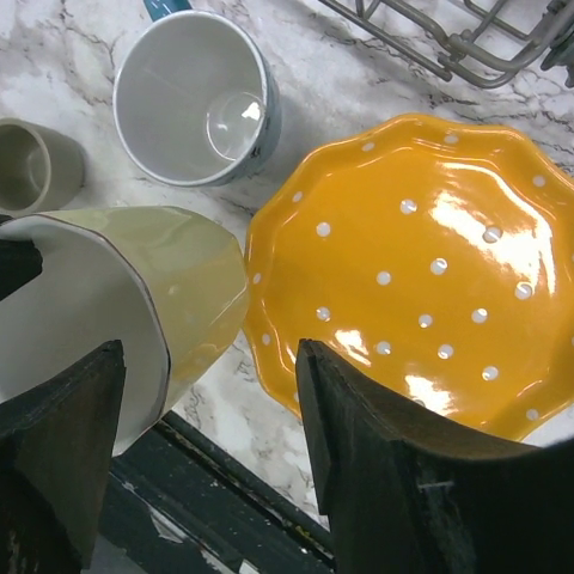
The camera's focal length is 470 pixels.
Q: If the gripper always grabs whichever remaining object is closest to the camera, would it grab the pale yellow glazed mug near (151, 278) later than the round blue ceramic mug near (196, 102)?
A: no
Q: Does the round blue ceramic mug near (196, 102) fail to be farther from the lens than the pale yellow glazed mug near (151, 278)?
A: no
Q: Suppose the planner flips the frame vertically. Which side, right or left, holds the round blue ceramic mug near (196, 102)?
A: left
